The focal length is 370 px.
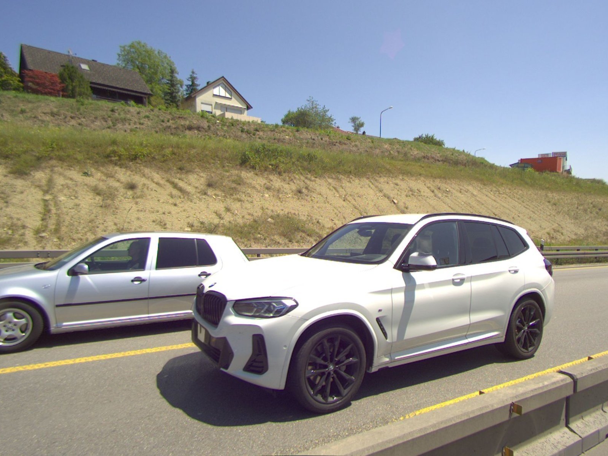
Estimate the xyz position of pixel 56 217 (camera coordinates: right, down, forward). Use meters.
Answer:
(-8.11, -0.31, 12.24)

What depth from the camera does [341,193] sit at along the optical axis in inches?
844

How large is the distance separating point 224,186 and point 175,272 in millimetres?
12506

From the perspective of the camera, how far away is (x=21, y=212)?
12.0m

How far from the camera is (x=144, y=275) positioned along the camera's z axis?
5078 millimetres

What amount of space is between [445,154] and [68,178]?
140ft

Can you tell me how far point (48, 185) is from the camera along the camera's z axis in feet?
44.6

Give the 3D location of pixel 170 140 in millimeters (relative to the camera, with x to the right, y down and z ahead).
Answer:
(-6849, -4314, 19150)

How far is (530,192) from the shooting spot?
116 feet

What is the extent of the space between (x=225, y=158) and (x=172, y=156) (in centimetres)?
279

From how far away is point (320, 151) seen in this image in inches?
977

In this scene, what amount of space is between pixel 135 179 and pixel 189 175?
8.40 feet

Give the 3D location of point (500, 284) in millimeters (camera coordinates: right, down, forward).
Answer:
(2207, 608, 4203)

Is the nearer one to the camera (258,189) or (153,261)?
(153,261)

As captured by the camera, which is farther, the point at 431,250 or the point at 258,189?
the point at 258,189

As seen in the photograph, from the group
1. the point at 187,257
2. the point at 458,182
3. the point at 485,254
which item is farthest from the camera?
the point at 458,182

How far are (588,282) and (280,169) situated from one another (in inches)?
581

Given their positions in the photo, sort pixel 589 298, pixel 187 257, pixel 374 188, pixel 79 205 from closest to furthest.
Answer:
pixel 187 257, pixel 589 298, pixel 79 205, pixel 374 188

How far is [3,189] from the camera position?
1257cm

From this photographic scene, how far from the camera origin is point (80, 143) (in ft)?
53.5

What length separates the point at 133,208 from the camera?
14.0 metres

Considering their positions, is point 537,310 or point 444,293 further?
point 537,310

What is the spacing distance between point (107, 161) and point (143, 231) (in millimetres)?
5036
